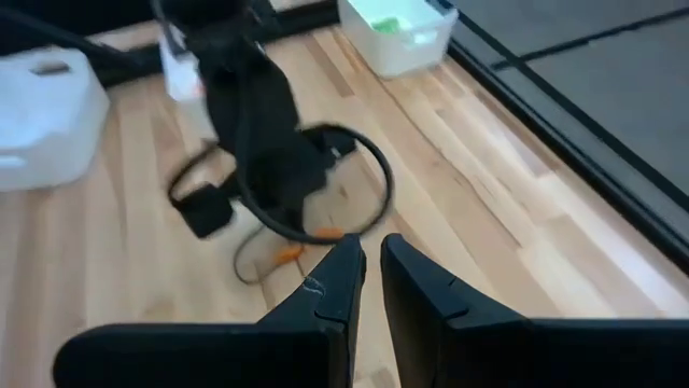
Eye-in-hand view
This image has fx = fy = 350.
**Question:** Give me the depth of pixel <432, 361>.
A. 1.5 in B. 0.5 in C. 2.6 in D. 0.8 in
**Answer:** C. 2.6 in

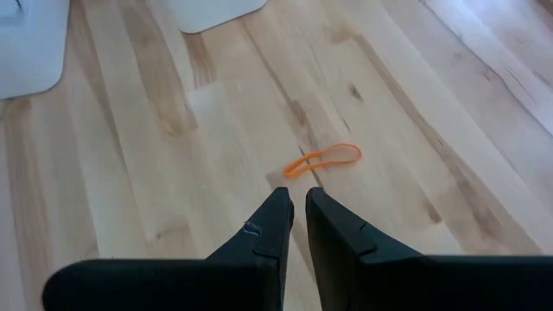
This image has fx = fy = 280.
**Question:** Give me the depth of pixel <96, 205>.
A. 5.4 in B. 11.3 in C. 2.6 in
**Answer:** B. 11.3 in

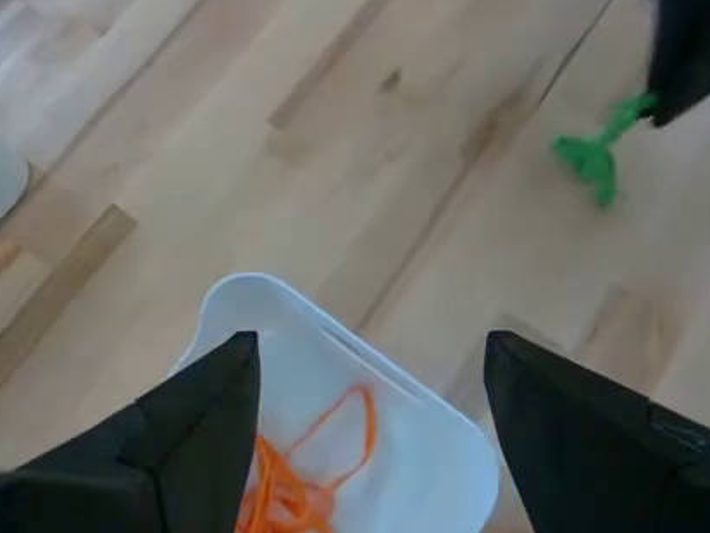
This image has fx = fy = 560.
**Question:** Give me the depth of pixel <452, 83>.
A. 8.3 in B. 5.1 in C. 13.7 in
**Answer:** C. 13.7 in

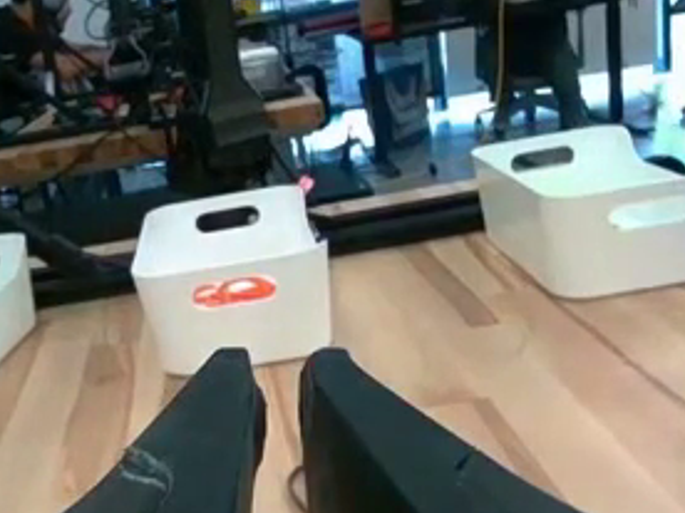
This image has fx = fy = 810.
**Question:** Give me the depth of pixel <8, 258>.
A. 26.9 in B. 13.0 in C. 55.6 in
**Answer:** A. 26.9 in

